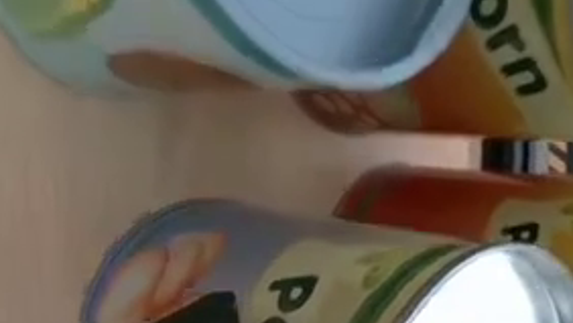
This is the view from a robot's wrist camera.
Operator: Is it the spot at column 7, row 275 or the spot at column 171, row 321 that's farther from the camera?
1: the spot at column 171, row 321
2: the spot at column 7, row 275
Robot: 2
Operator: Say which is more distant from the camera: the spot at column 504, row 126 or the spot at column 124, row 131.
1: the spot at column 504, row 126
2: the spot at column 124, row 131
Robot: 2
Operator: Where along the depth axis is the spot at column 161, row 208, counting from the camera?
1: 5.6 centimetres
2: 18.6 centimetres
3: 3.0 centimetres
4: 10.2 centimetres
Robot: 2
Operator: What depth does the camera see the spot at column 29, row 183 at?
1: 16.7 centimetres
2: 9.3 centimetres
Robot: 1
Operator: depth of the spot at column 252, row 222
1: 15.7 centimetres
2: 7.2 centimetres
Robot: 1
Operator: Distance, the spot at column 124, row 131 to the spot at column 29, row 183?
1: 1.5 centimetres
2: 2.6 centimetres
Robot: 2
